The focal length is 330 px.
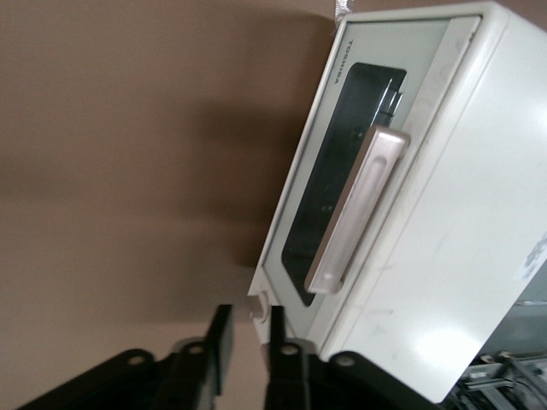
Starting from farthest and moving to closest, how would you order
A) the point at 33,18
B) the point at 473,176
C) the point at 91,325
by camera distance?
the point at 91,325 > the point at 33,18 > the point at 473,176

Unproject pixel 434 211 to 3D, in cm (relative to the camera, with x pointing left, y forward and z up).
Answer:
(-11.0, 22.9, -0.4)

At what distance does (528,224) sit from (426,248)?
10.3cm

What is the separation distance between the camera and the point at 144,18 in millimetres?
295

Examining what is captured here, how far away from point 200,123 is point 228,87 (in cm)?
4.8

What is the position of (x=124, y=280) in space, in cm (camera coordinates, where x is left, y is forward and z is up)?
(19.1, 40.8, -9.4)

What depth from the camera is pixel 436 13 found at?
8.34 inches

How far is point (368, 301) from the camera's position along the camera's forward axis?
0.251 meters

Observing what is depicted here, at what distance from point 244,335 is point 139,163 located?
1.053 ft

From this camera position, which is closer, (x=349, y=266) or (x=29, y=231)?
(x=349, y=266)

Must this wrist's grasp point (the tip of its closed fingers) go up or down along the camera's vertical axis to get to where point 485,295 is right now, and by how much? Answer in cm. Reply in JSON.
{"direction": "down", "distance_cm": 3.0}

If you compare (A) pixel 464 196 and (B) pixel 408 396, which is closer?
(B) pixel 408 396

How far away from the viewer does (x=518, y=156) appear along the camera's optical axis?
0.230 metres

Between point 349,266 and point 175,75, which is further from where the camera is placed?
point 175,75

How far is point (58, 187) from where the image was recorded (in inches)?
13.18

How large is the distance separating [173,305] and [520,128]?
0.428 meters

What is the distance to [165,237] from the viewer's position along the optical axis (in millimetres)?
400

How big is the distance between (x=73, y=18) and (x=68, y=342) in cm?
38.0

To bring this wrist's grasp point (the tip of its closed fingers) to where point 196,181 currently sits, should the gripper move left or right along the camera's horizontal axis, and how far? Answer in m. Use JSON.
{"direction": "left", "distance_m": 0.084}

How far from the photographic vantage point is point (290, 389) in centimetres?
8.1

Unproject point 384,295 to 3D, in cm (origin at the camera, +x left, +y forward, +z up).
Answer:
(-8.2, 25.3, -6.9)

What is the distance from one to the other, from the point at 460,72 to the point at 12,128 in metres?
0.367

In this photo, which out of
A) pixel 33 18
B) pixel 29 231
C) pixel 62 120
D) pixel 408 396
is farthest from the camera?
pixel 29 231

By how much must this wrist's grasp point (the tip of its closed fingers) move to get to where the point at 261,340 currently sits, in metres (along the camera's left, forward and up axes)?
(0.007, 0.199, -0.092)

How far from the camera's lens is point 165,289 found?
1.426 ft

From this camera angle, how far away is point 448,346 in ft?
1.062

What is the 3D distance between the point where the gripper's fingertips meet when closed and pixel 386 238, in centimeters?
11.6
